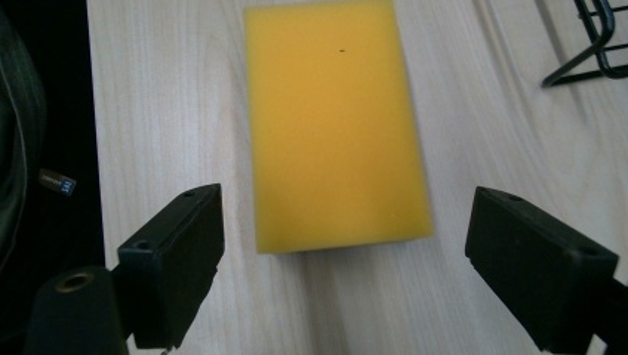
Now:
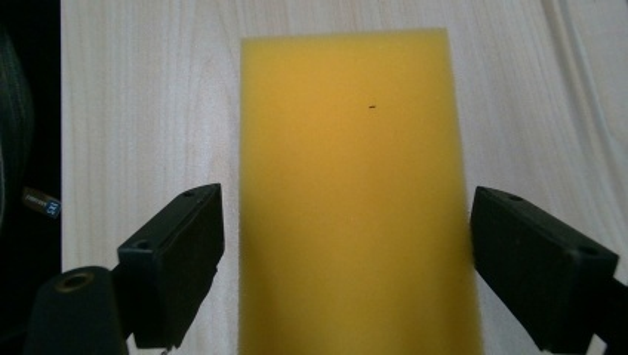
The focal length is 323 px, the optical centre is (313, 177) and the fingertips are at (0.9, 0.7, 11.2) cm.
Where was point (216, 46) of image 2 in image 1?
[218, 23]
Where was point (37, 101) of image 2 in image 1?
[49, 92]
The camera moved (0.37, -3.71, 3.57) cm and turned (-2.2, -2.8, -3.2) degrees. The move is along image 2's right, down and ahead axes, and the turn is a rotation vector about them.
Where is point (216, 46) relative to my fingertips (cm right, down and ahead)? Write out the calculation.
Same point in image 1: (218, 23)
Lens distortion: small
Corrected for the turn = (218, 23) rotated by (2.2, 2.8, 3.2) degrees = (242, 5)
Shift in y = 5 - 46 = -41 px
Pixels from centre = 5 - 177 = -172 px
Depth = (focal length × move down - pixels from centre × move ahead) / shift = (323 × (-3.71) - (-172) × 3.57) / (-41) = (-1198.33 - (-614.04)) / (-41) = -584.29 / (-41) = 14.3 cm
Right of the camera = (x - centre x) × depth / focal length = (216 - 313) × 14.3 / 323 = -4.3 cm
Down from the camera = (y - centre y) × depth / focal length = (46 - 177) × 14.3 / 323 = -5.8 cm
From the fingertips = (right, down, depth) - fingertips = (-4.3, -5.8, 14.3) - (0.9, 0.7, 11.2) = (-5.2, -6.5, 3.1) cm
Between the fingers? no
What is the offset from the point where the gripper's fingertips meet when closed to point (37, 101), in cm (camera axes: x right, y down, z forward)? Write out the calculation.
Same point in image 1: (49, 92)
Lens distortion: small
Corrected for the turn = (49, 92) rotated by (2.2, 2.8, 3.2) degrees = (77, 68)
Shift in x = 77 - 37 = 40 px
Pixels from centre = 77 - 313 = -236 px
Depth = (focal length × move right - pixels from centre × move ahead) / shift = (323 × 0.37 - (-236) × 3.57) / 40 = (119.51 - (-842.52)) / 40 = 962.03 / 40 = 24.1 cm
Right of the camera ≈ -20.8 cm
Down from the camera ≈ -5.7 cm
From the fingertips = (right, down, depth) - fingertips = (-20.8, -5.7, 24.1) - (0.9, 0.7, 11.2) = (-21.7, -6.4, 12.9) cm
Between the fingers? no
